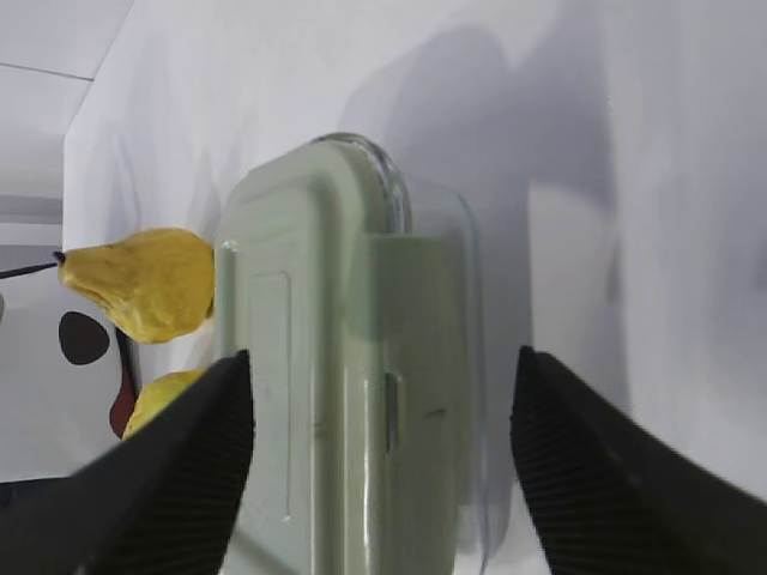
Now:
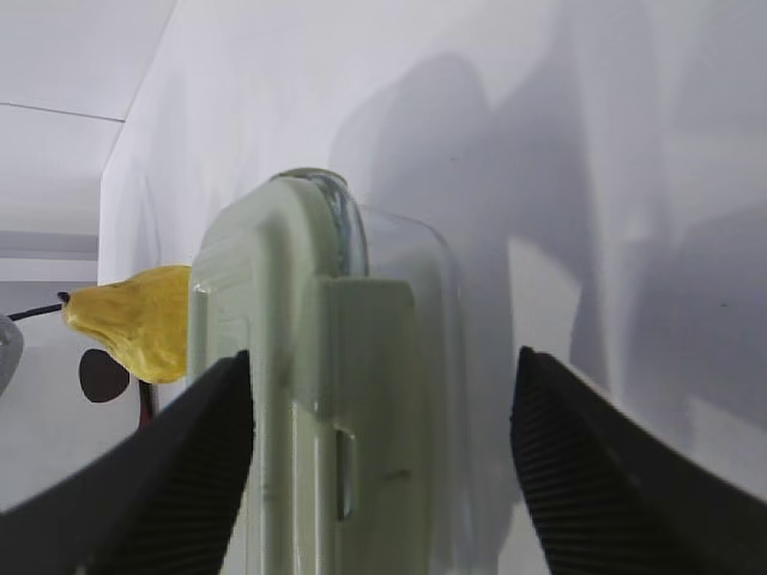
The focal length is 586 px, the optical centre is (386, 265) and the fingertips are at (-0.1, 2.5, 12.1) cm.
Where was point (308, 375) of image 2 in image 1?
[360, 324]
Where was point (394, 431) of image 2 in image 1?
[434, 374]
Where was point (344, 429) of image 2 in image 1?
[392, 372]
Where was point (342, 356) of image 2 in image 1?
[391, 306]
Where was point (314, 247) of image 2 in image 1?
[364, 206]
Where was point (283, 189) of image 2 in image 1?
[328, 152]
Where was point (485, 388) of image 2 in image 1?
[503, 338]
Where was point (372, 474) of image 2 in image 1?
[415, 412]
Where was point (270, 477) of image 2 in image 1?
[320, 416]
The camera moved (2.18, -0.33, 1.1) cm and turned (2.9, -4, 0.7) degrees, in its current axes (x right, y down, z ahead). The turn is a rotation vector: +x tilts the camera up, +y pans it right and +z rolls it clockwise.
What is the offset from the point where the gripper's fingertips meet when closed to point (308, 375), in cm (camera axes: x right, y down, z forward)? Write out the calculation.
Same point in image 1: (360, 324)
Lens distortion: small
Without the rotation = (360, 324) rotated by (-2.9, 4, -0.7) degrees = (402, 354)
Shift in x = 402 − 308 = 94 px
Pixels from centre = 402 − 386 = 16 px
Depth = (focal length × move right − pixels from centre × move ahead) ÷ shift = (586 × 2.18 − 16 × 1.1) ÷ 94 = (1277.48 − 17.6) ÷ 94 = 1259.88 ÷ 94 = 13.4 cm
Right of the camera = (x − centre x) × depth ÷ focal length = (308 − 386) × 13.4 ÷ 586 = -1.8 cm
Down from the camera = (y − centre y) × depth ÷ focal length = (375 − 265) × 13.4 ÷ 586 = 2.5 cm
From the fingertips = (right, down, depth) − fingertips = (-1.8, 2.5, 13.4) − (-0.1, 2.5, 12.1) = (-1.7, 0.0, 1.3) cm
Between the fingers? maybe
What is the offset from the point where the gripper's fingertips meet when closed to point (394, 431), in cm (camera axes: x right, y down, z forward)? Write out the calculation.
Same point in image 1: (434, 374)
Lens distortion: small
Without the rotation = (434, 374) rotated by (-2.9, 4, -0.7) degrees = (478, 405)
Shift in x = 478 − 394 = 84 px
Pixels from centre = 478 − 386 = 92 px
Depth = (focal length × move right − pixels from centre × move ahead) ÷ shift = (586 × 2.18 − 92 × 1.1) ÷ 84 = (1277.48 − 101.2) ÷ 84 = 1176.28 ÷ 84 = 14.0 cm
Right of the camera = (x − centre x) × depth ÷ focal length = (394 − 386) × 14.0 ÷ 586 = 0.2 cm
Down from the camera = (y − centre y) × depth ÷ focal length = (431 − 265) × 14.0 ÷ 586 = 4.0 cm
From the fingertips = (right, down, depth) − fingertips = (0.2, 4.0, 14.0) − (-0.1, 2.5, 12.1) = (0.3, 1.5, 1.9) cm
Between the fingers? no
